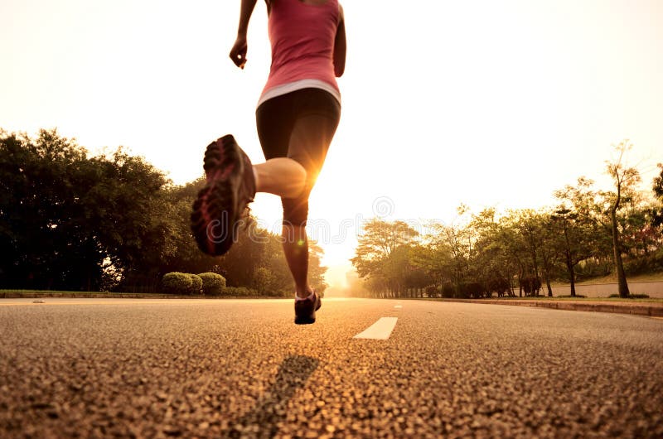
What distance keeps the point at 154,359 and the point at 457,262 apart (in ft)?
125

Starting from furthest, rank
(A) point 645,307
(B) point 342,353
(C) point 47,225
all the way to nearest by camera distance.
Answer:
(C) point 47,225 > (A) point 645,307 > (B) point 342,353

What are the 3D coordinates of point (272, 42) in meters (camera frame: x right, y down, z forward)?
(-0.45, -1.35, 2.92)

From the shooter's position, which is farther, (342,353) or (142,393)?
(342,353)

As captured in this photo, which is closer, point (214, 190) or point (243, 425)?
point (243, 425)

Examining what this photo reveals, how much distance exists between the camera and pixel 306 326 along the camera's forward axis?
3371 millimetres

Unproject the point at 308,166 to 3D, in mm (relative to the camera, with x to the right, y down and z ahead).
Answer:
(-147, -340, 2467)

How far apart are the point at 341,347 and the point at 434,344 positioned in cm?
60

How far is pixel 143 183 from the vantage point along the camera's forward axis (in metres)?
25.5

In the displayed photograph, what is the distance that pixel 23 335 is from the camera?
85.4 inches

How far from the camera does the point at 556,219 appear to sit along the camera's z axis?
30062 mm

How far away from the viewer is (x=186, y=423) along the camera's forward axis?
92 cm

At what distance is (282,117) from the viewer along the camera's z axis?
2.72 metres

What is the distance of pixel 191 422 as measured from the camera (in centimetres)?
92

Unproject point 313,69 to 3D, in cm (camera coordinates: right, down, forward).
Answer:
(-12, -104, 264)

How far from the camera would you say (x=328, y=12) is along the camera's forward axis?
282 centimetres

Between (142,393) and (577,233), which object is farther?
(577,233)

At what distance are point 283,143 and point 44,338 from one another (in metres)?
1.90

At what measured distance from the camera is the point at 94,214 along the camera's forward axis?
2259 cm

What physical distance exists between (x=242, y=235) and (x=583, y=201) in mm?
29021

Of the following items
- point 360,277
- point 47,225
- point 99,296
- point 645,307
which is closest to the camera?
point 645,307

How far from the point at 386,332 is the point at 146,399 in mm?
2161

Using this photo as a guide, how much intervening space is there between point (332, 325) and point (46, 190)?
86.4ft
